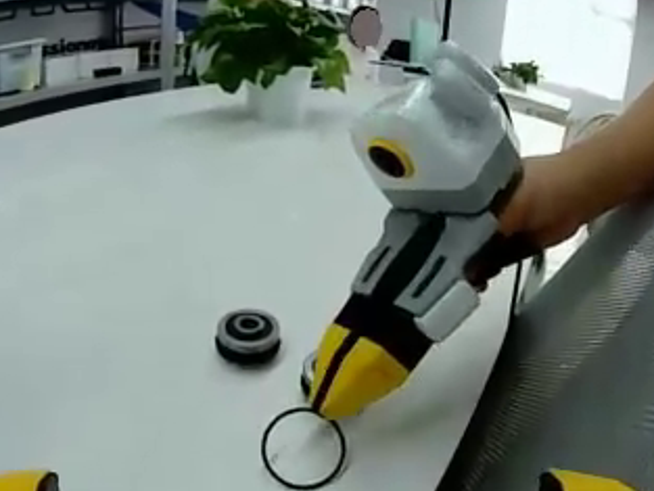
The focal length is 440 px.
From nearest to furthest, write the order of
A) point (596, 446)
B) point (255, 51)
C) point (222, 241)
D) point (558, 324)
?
point (596, 446) → point (558, 324) → point (222, 241) → point (255, 51)

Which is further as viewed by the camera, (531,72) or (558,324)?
(531,72)

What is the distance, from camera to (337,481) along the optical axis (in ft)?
0.675

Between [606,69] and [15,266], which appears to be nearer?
[15,266]

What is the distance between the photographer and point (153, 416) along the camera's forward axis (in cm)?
22.8

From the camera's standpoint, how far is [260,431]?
230 millimetres

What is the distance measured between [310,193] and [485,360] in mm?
330

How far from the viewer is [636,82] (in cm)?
413.6

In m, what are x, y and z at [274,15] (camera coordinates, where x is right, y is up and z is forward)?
(-0.106, 0.486, 0.839)

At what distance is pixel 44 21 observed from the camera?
2064 mm

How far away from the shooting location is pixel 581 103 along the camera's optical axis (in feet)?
15.066

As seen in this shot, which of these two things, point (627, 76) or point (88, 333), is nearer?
point (88, 333)

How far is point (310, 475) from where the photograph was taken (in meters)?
0.208

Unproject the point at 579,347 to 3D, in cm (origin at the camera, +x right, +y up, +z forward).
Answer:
(16.7, -6.4, 25.2)

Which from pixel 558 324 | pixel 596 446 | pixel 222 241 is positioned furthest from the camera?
pixel 222 241

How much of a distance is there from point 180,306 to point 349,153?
492mm

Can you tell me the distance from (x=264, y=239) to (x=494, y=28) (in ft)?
18.336

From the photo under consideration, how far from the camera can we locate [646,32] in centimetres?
385.6

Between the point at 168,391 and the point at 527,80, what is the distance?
4.746 meters

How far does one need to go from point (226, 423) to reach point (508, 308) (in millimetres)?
261

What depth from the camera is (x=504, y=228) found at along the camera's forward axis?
24.5cm

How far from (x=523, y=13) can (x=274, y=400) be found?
5.802 metres

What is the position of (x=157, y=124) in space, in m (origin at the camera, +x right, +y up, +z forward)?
(-0.363, 0.267, 0.884)
